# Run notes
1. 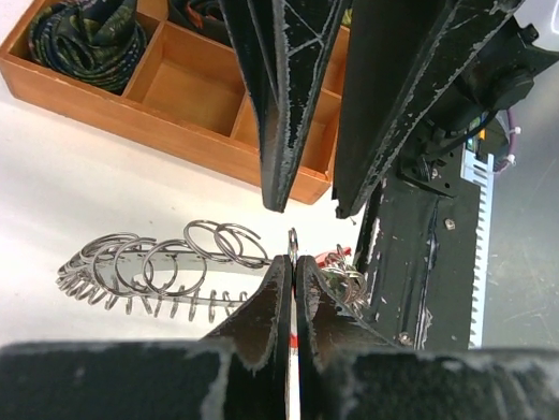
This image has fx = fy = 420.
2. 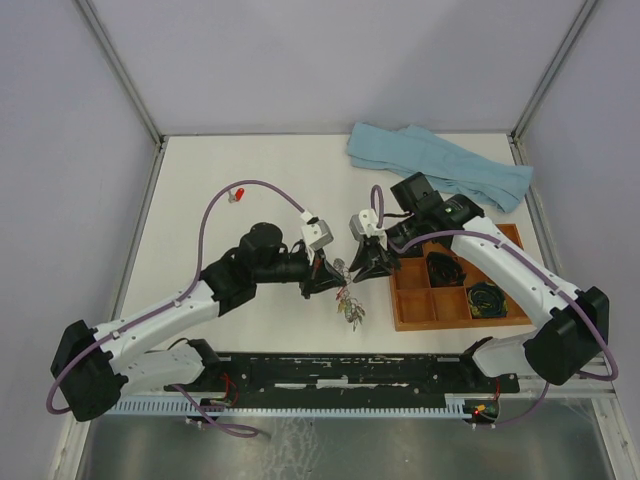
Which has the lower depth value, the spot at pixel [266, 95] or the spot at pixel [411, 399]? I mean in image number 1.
The spot at pixel [411, 399], I think.

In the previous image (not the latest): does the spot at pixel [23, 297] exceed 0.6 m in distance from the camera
no

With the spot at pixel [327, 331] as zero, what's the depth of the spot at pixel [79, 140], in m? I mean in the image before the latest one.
The spot at pixel [79, 140] sits 0.259 m further back.

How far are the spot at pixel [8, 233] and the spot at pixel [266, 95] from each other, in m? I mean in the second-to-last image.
Somewhere around 0.262 m.

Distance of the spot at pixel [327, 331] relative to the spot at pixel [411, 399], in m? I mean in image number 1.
0.052 m or so.

